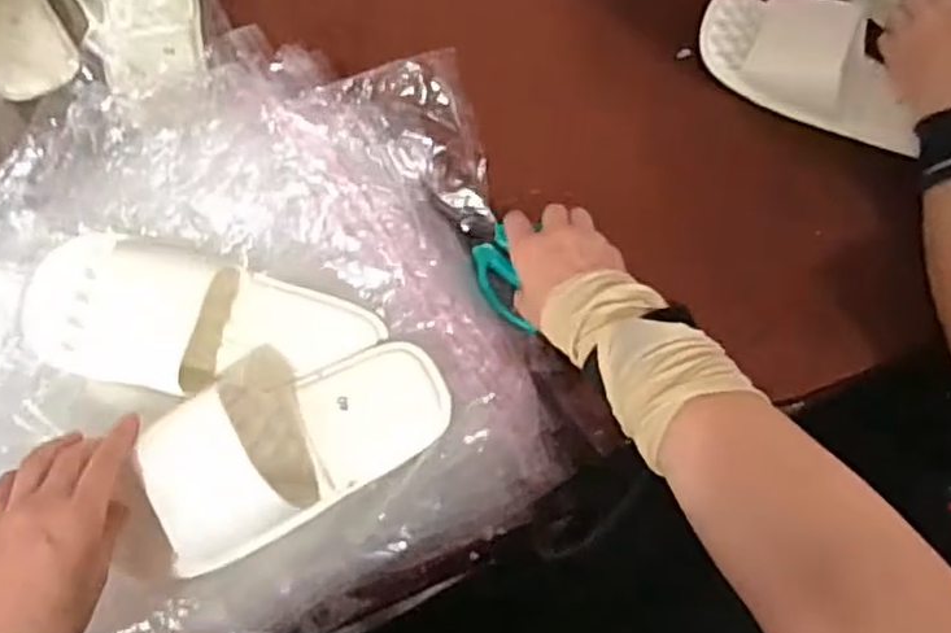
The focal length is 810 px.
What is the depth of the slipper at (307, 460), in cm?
51.5
